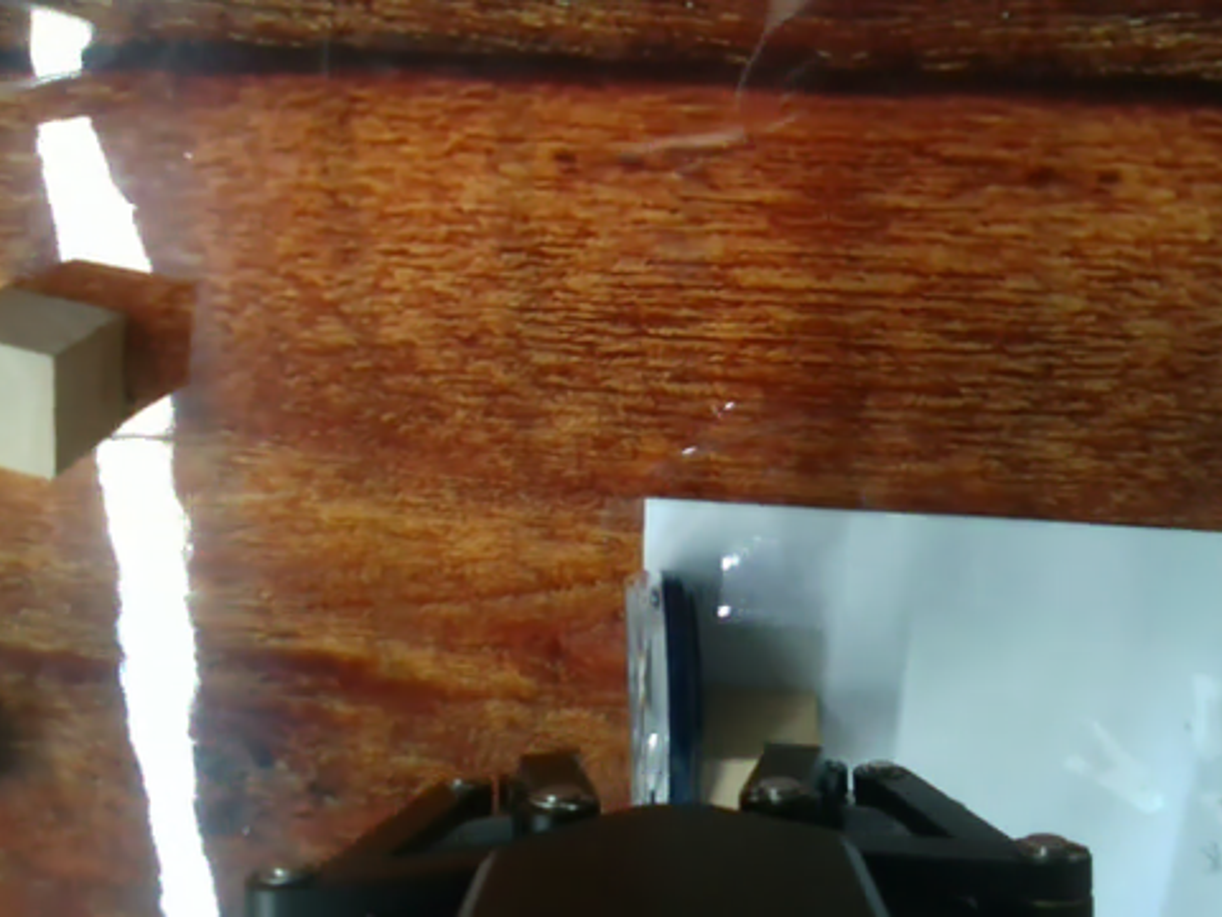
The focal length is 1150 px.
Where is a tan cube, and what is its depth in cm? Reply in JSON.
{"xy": [24, 352], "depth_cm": 25.1}
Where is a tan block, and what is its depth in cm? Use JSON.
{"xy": [752, 717], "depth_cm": 29.6}
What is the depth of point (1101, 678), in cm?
29.9
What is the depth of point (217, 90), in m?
0.257
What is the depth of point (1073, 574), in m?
0.288
